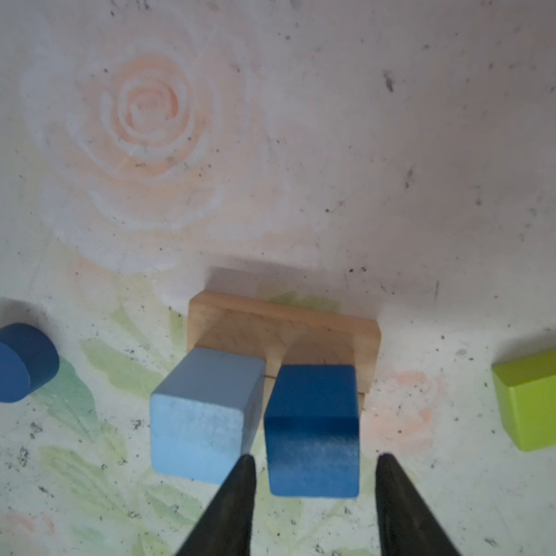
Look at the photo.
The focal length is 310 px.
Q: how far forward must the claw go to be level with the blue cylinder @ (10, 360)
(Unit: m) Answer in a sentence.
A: Counting only the direction the gripper points, the blue cylinder @ (10, 360) is ahead of the jaw tips by 0.045m.
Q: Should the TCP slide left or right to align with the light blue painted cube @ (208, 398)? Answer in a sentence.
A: Compared with the jaws, the light blue painted cube @ (208, 398) is off to the left.
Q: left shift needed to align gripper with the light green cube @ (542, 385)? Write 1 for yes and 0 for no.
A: 0
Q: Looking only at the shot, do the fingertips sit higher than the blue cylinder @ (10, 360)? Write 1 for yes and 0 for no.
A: 0.
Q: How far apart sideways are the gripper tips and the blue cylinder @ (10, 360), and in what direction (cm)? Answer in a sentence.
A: The off-center distance of the blue cylinder @ (10, 360) from the gripper centerline is 12.6cm to the left.
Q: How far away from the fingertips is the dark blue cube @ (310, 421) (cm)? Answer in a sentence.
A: From the fingertips, the distance to the dark blue cube @ (310, 421) comes to 1.4cm.
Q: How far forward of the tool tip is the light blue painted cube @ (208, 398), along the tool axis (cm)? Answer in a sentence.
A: The axial distance from the jaws to the light blue painted cube @ (208, 398) is 1.2cm.
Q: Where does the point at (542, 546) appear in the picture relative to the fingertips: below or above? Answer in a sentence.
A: The point at (542, 546) appears below the fingertips in the picture.
